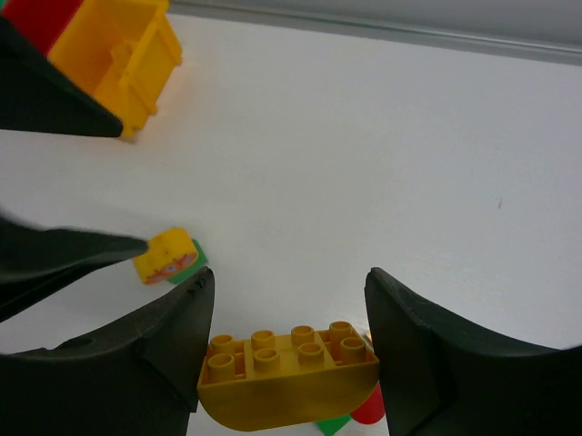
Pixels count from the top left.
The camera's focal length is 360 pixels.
straight-line distance the surface at x=289, y=100 to the surface at x=350, y=127:
3.6 in.
the surface at x=362, y=385/the surface at x=289, y=100 closer to camera:
The surface at x=362, y=385.
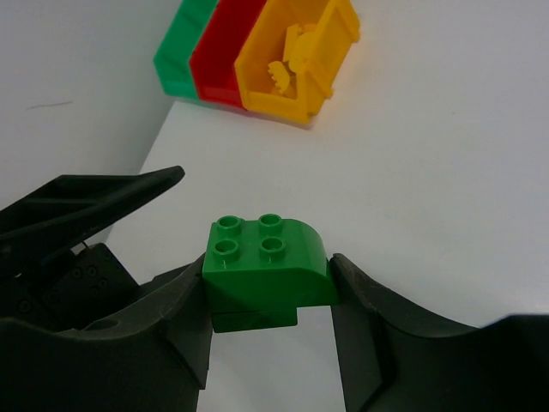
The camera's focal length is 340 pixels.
straight-line distance the surface at x=254, y=293 to the surface at x=464, y=302:
10.2 in.
the surface at x=533, y=179/the surface at x=5, y=228 closer to camera:
The surface at x=5, y=228.
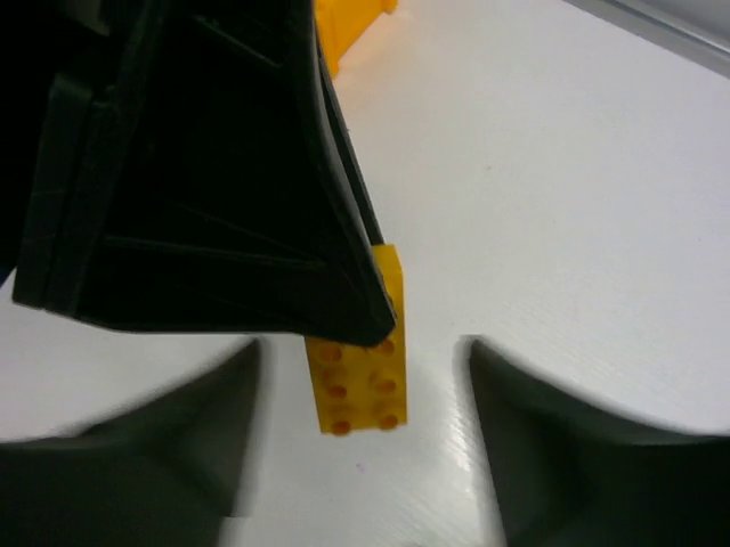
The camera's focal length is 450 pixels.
straight-line distance the surface at x=576, y=341 to the surface at x=418, y=245:
5.4 in.
